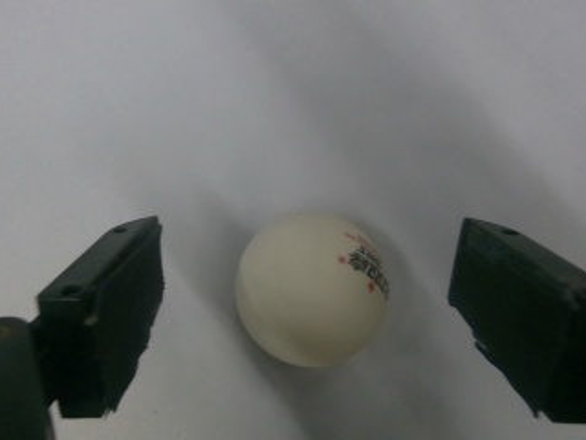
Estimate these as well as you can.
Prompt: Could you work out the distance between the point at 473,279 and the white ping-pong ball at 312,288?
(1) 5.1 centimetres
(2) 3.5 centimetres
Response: (2) 3.5 centimetres

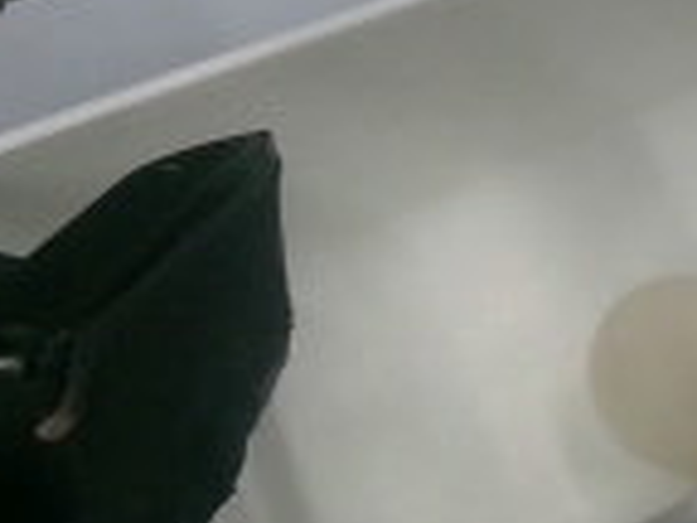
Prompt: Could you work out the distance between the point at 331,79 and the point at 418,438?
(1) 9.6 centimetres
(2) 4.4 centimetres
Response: (1) 9.6 centimetres

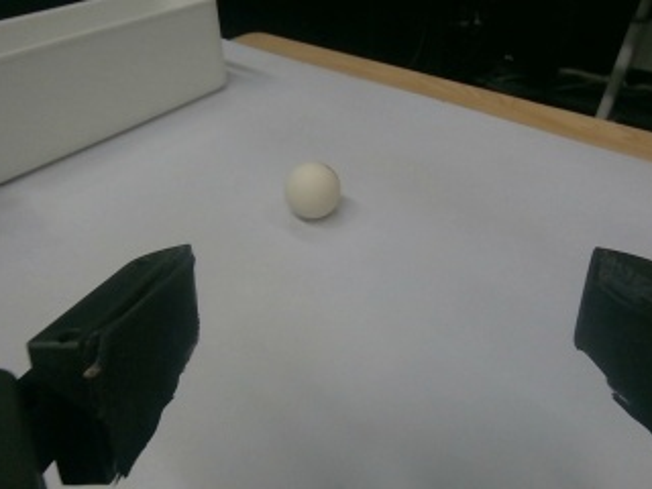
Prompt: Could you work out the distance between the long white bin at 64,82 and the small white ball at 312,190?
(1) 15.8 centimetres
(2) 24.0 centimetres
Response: (2) 24.0 centimetres

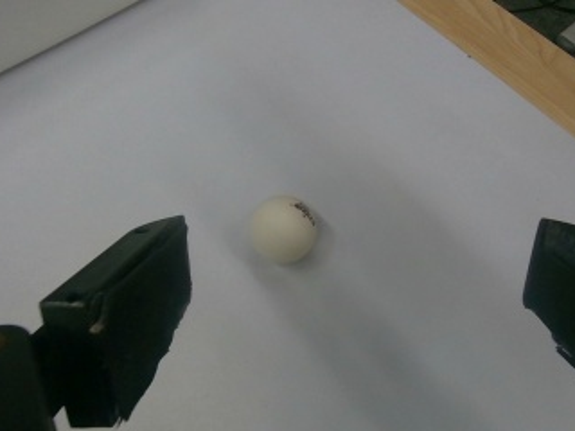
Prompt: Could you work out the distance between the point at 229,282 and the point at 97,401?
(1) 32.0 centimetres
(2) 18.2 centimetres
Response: (2) 18.2 centimetres

